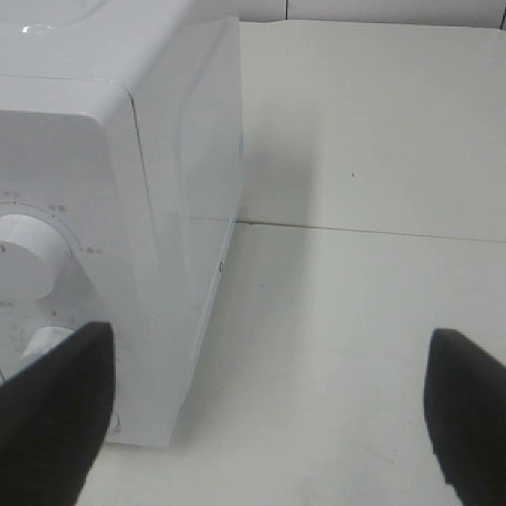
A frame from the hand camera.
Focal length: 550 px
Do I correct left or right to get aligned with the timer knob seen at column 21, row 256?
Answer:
left
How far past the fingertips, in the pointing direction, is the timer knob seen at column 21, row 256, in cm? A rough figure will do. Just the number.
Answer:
12
